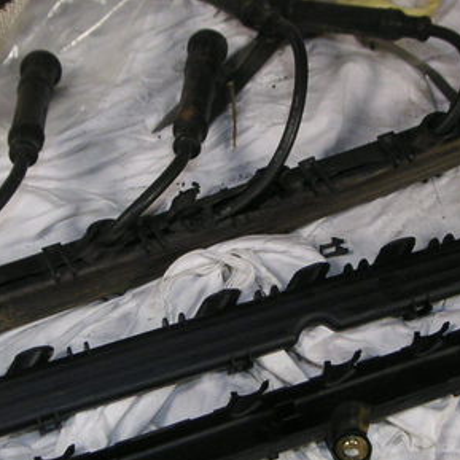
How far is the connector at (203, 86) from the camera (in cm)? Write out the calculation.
Endpoints: (210, 29), (188, 158)
True size ≈ 7.1 cm
Size in pixels = √((210 - 188)² + (158 - 29)²) = 131 px
Focal length ≈ 1120 px
Distance from the camera = focal length · true size / size in pixels = 1120 · 7.1 / 131 = 60.7 cm
